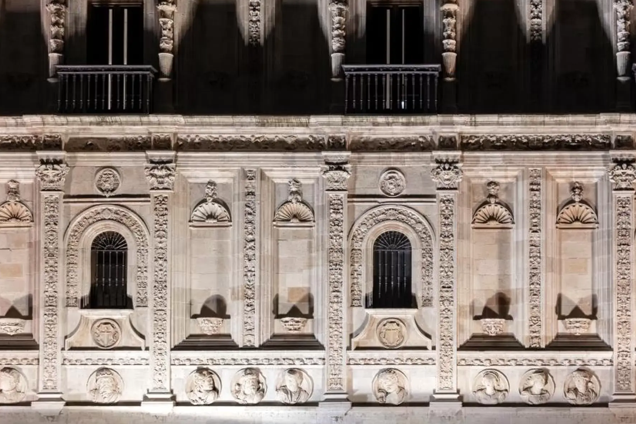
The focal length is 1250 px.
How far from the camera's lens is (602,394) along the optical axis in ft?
112

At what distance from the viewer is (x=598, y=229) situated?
113 feet

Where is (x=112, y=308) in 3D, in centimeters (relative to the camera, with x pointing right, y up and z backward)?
(-574, -272, -3556)

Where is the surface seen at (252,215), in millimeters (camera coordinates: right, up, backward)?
(-1838, -112, -35385)

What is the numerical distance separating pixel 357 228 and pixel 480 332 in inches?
177

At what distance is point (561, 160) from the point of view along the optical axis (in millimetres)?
34507

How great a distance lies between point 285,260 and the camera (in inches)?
1397

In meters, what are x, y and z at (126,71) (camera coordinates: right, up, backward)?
(-5.35, 3.94, -35.56)

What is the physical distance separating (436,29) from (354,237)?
20.8 feet

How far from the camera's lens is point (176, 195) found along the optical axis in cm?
3547

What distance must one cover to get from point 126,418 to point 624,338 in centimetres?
1396

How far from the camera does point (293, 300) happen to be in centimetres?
3536

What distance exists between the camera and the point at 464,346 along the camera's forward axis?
3447 cm

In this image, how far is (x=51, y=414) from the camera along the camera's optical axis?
3524 cm

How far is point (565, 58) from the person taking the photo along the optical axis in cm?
3507

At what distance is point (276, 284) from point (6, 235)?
7.82 metres

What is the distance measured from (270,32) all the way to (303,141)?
11.0 feet

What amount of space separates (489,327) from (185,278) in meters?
8.63
